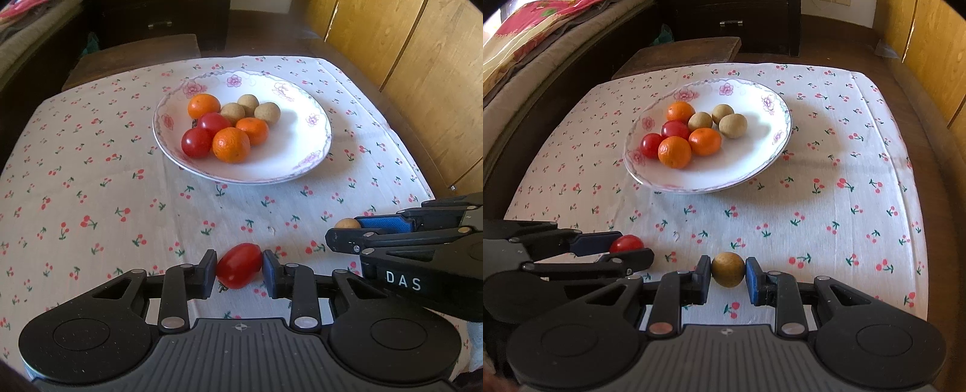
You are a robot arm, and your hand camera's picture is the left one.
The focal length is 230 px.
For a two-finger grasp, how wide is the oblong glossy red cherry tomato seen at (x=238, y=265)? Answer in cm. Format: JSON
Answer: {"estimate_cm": 3.6}
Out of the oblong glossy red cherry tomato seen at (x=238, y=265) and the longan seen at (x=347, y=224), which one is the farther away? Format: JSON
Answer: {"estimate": "longan"}
